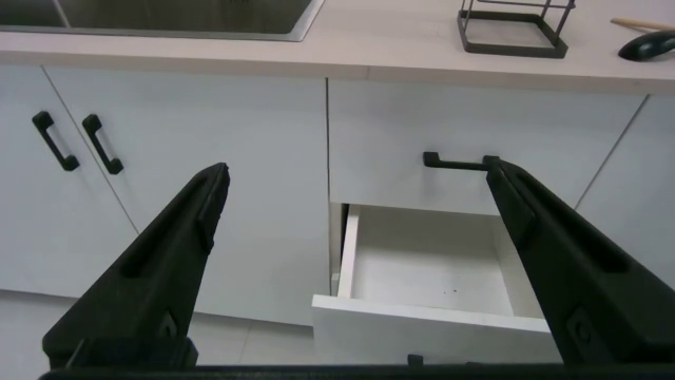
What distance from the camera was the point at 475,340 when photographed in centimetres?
43.5

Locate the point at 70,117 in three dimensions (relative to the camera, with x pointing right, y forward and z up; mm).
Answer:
(-395, 508, 117)

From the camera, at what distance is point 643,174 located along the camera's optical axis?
0.455 metres

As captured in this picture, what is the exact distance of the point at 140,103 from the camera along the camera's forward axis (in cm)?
47.2

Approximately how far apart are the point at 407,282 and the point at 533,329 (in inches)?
10.17

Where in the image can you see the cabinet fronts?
(211, 158)

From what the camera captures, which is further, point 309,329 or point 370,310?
point 309,329

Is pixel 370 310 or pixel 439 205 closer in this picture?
pixel 370 310

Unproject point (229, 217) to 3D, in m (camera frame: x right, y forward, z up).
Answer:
(-0.187, 0.602, -0.038)

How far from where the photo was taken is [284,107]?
448mm

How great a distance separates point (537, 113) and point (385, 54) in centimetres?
19.7

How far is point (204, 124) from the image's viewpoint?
48.0 cm

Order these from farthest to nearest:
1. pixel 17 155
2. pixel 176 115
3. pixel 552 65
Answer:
pixel 17 155, pixel 176 115, pixel 552 65

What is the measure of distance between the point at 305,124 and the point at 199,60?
0.146m

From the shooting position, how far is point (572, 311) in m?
0.087

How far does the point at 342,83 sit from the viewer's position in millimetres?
417

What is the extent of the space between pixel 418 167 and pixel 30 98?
1.854 ft

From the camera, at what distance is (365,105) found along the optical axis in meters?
0.432
